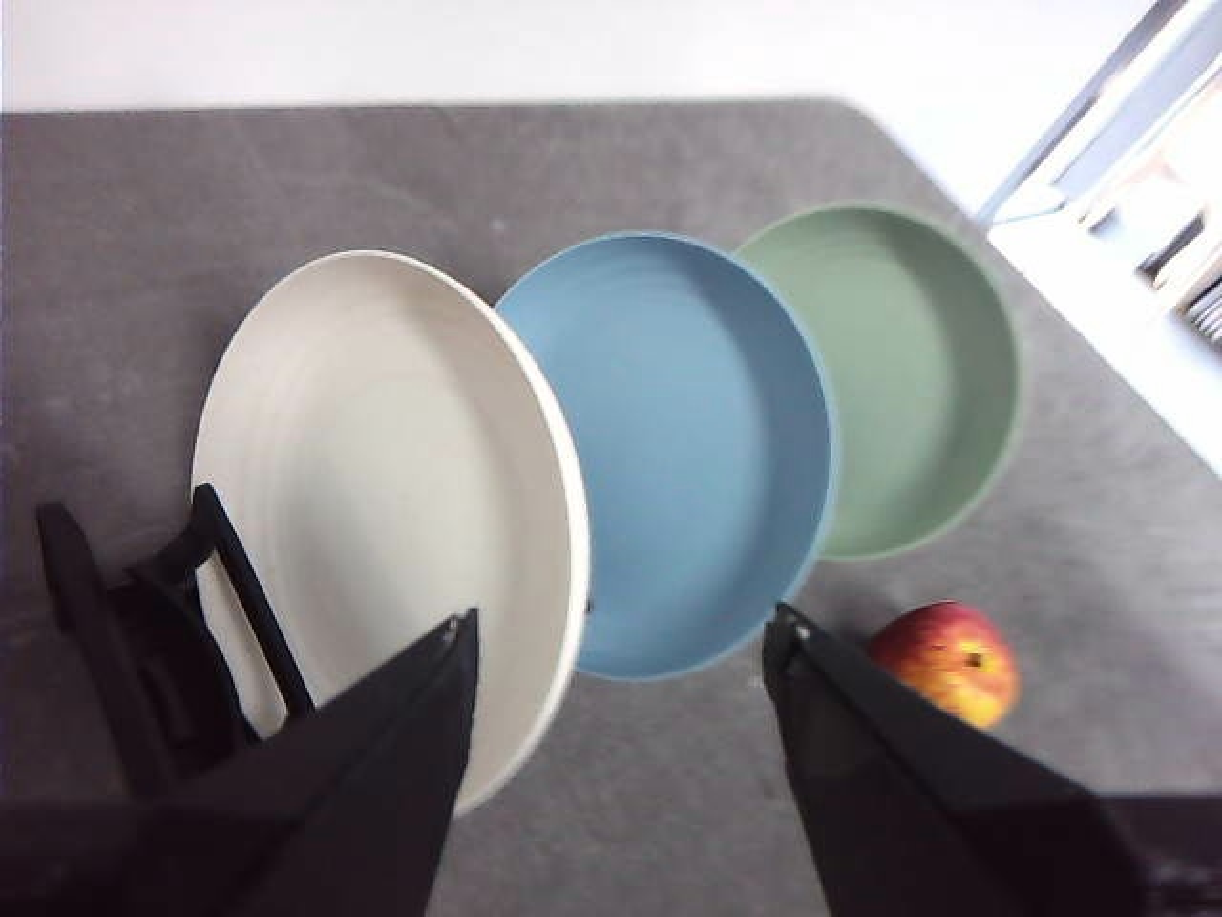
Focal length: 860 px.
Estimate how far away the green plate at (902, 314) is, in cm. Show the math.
Physical size ≈ 18.0 cm
Edge pixels: (852, 205), (943, 529)
Apparent size = √((943 - 852)² + (529 - 205)²) = 337 px
Depth = focal length · physical size / apparent size = 860 · 18.0 / 337 = 45.9 cm
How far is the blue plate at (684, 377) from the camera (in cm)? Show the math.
Physical size ≈ 18.6 cm
Edge pixels: (636, 234), (730, 649)
Apparent size = √((730 - 636)² + (649 - 234)²) = 426 px
Depth = focal length · physical size / apparent size = 860 · 18.6 / 426 = 37.5 cm
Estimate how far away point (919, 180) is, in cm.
92.6
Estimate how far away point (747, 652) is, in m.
0.48
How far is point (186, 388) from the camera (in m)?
0.44
